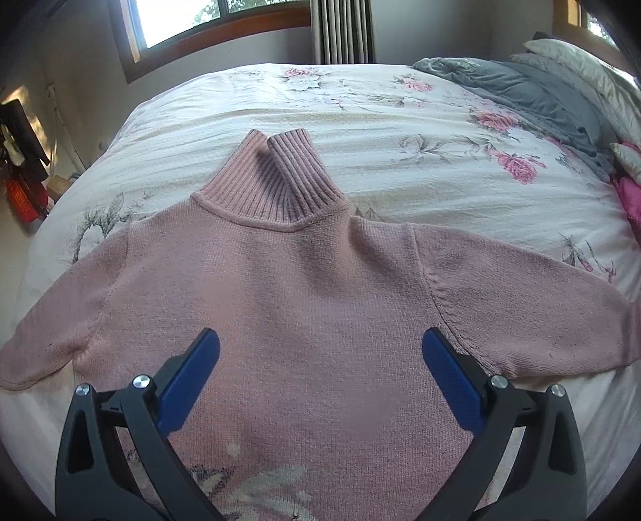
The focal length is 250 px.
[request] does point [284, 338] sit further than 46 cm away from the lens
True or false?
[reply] False
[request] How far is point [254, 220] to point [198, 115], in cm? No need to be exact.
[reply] 43 cm
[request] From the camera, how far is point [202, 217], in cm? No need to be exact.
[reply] 24 cm
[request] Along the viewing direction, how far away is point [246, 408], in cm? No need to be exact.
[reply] 17 cm
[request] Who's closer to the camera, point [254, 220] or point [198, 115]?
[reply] Point [254, 220]
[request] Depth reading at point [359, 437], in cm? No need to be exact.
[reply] 15 cm
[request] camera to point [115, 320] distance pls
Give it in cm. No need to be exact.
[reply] 18 cm
